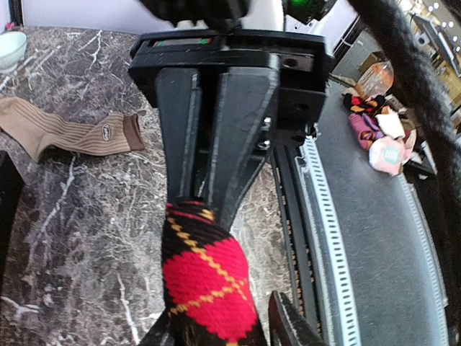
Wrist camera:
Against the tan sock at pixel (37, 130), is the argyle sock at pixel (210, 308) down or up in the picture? Down
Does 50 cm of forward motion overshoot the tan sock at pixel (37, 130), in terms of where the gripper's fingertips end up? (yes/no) Yes
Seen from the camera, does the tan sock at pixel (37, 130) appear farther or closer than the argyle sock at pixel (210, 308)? Farther
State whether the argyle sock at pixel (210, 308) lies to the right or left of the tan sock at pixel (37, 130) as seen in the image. Right
